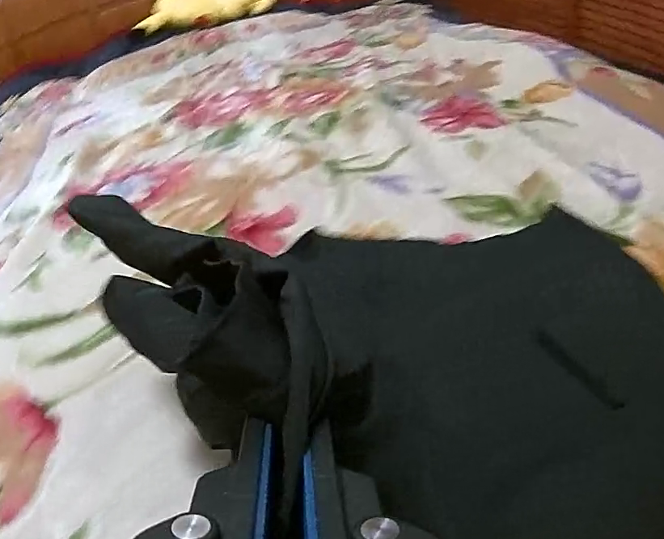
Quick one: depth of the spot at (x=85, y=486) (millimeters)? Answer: 291 millimeters
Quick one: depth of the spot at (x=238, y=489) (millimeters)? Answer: 85 millimeters
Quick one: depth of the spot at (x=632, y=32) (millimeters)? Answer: 826 millimeters
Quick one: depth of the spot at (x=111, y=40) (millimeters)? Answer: 1375 millimeters
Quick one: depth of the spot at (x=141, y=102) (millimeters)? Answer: 1002 millimeters
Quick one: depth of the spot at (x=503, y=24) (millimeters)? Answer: 1232 millimeters
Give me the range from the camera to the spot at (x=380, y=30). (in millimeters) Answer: 1211 millimeters
